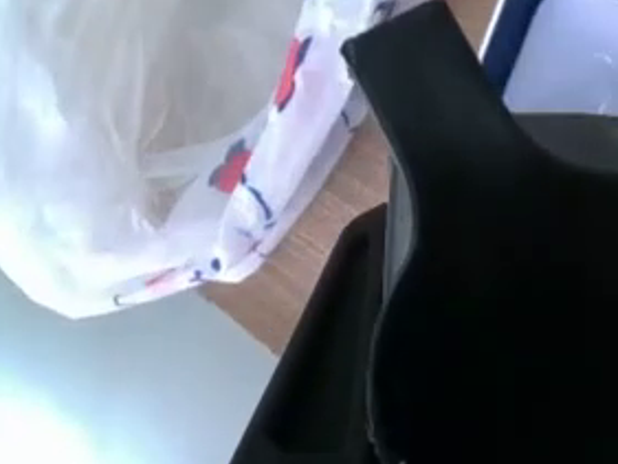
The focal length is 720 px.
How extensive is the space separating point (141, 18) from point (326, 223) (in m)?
0.151

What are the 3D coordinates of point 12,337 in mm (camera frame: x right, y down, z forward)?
(-705, 260, 1900)

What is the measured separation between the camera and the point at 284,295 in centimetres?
35.3

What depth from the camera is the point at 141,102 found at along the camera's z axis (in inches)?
15.88

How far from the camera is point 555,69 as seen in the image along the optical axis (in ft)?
0.678

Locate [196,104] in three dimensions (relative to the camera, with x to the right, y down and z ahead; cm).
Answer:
(-5.7, -6.8, 40.4)

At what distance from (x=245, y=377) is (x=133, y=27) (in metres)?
1.066

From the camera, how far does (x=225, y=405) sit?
1418 mm

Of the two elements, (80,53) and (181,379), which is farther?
(181,379)

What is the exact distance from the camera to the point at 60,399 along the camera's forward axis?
174.5cm

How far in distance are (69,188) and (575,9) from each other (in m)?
0.265

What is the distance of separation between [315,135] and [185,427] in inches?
50.93

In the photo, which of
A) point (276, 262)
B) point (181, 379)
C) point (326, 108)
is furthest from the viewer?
point (181, 379)

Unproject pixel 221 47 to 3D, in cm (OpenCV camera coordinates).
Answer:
(-4.3, -9.6, 39.5)

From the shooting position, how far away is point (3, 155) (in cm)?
36.9

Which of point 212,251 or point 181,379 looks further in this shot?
point 181,379

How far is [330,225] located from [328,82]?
0.087 m

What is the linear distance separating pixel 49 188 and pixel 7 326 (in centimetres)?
166.8

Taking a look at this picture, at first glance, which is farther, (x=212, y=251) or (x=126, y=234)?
(x=126, y=234)

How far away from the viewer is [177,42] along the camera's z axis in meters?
0.408

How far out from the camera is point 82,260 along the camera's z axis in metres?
0.373

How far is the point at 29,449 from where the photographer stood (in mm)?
1800

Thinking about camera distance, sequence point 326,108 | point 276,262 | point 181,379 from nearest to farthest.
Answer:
point 326,108, point 276,262, point 181,379
